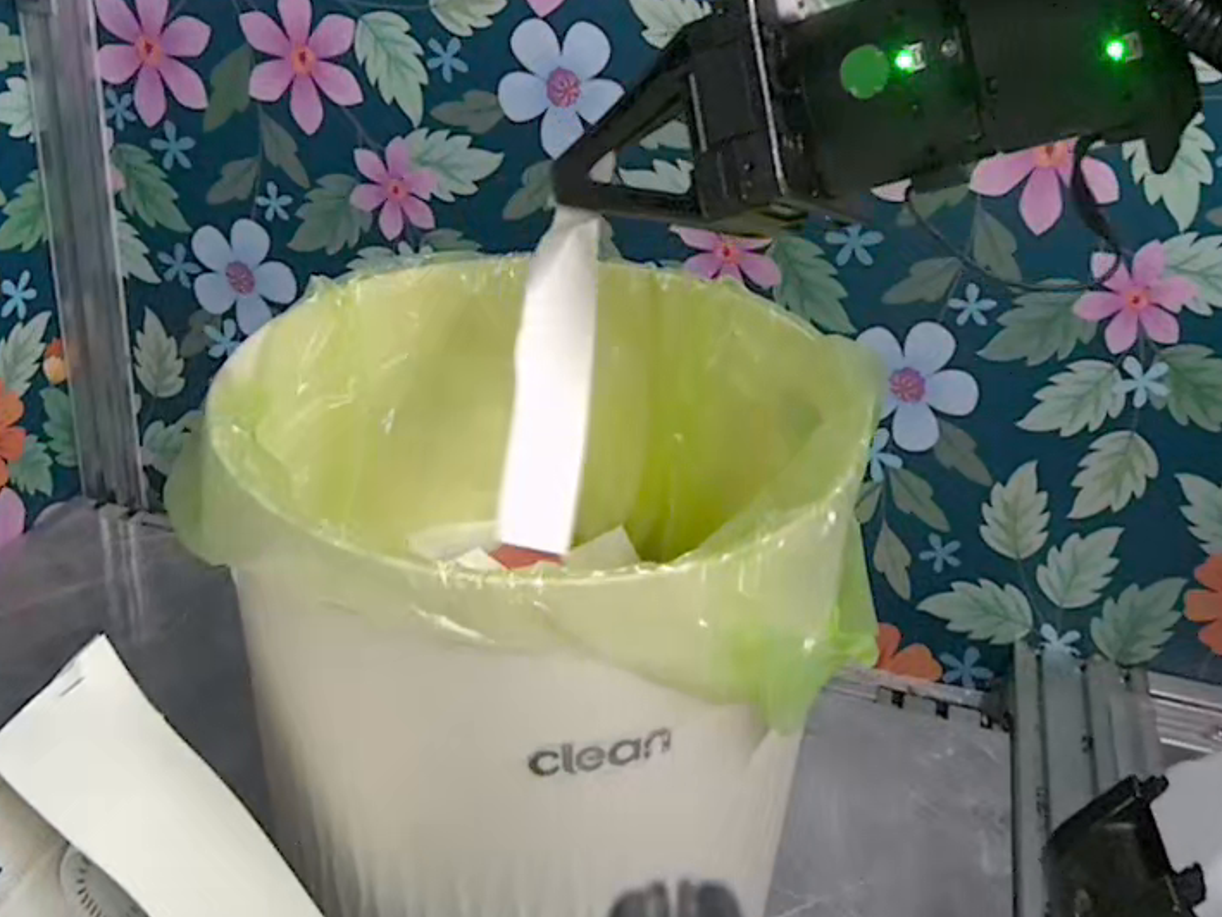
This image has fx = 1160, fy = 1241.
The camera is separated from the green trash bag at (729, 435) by 559 mm.
